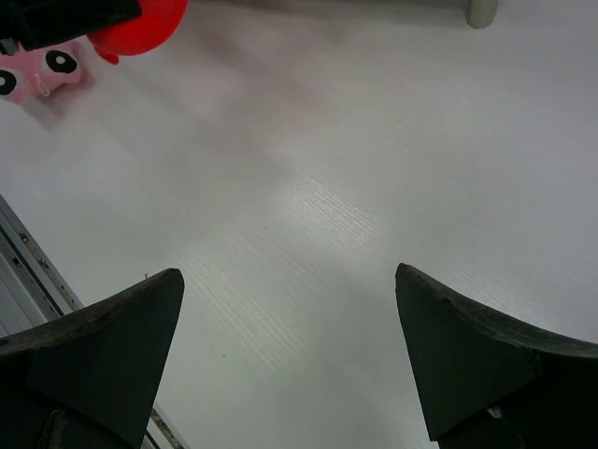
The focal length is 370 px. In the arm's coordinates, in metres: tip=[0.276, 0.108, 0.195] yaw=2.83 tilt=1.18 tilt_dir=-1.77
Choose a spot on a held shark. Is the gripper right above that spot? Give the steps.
Held shark: pixel (140, 24)
Spot straight below the gripper: (352, 308)
Gap right in the picture ≈ -0.135 m
Gap up in the picture ≈ 0.211 m
Picture right, in the arm's axes = (cos(yaw), sin(yaw)) = (cos(2.83), sin(2.83)) = (-0.952, 0.307)
Picture up, in the arm's axes = (-sin(yaw), cos(yaw)) = (-0.307, -0.952)
Move = gap right × picture right + gap up × picture up = -0.135 × (-0.952, 0.307) + 0.211 × (-0.307, -0.952) = (0.064, -0.242) m
New position = tip + move = (0.276, 0.108) + (0.064, -0.242) = (0.340, -0.134) m
Distance to move = √(0.064² + (-0.242)²) = 0.250 m
Lined up (within 0.02 m)? 0.250 ≥ 0.02, so no
